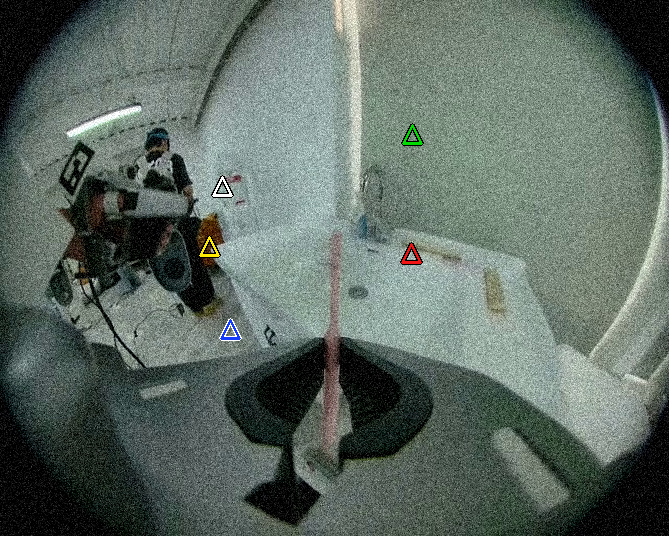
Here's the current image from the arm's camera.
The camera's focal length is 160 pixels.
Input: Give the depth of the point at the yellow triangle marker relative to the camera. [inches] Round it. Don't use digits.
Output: sixty-six inches
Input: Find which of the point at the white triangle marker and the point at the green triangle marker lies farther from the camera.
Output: the point at the white triangle marker
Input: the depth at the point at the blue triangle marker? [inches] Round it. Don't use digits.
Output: forty-two inches
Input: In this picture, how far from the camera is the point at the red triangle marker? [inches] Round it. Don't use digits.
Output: twenty inches
